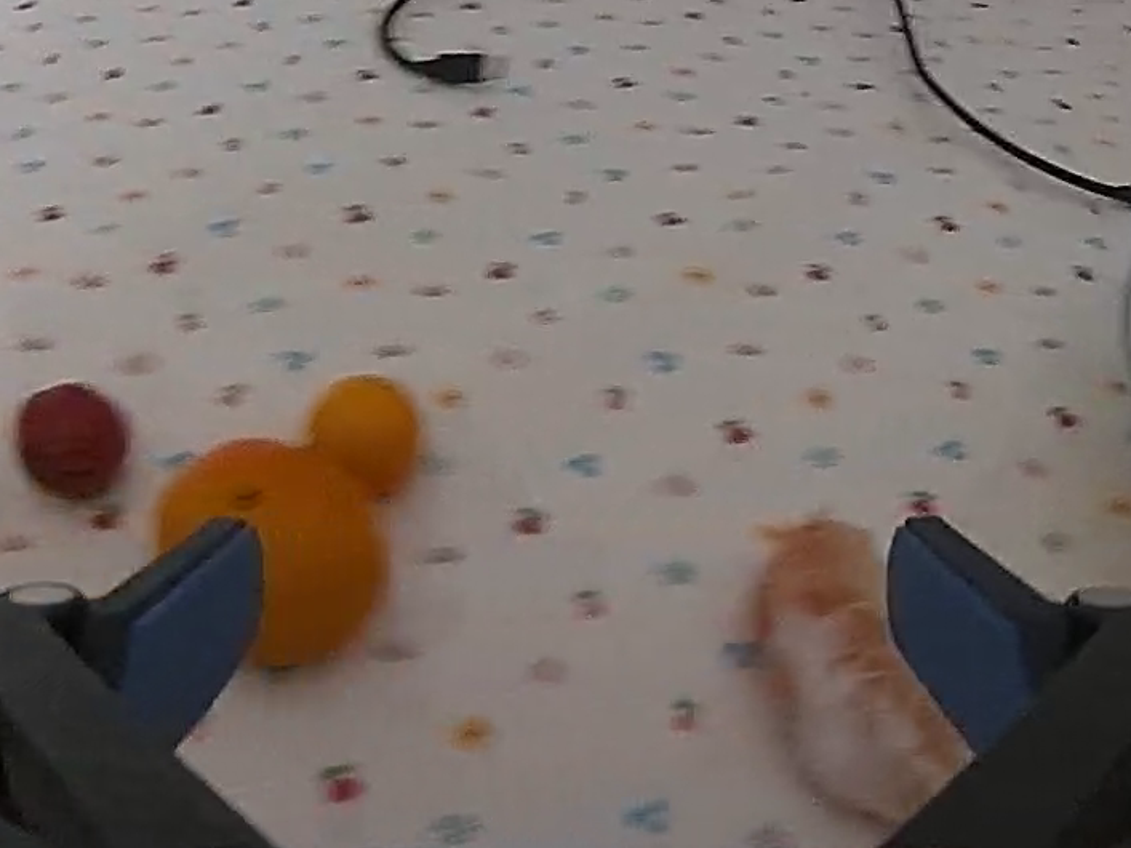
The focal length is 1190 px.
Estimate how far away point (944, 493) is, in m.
0.26
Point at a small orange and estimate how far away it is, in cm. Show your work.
Location: (323, 567)
Edges: (207, 455), (356, 630)
Size in pixels = sqrt((356 - 207)^2 + (630 - 455)^2) = 230 px
Real size: about 4.0 cm
Distance from the camera = focal length * real size / size in pixels = 1190 * 4.0 / 230 = 20.7 cm
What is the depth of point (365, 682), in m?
0.20
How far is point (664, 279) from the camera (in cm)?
31.5
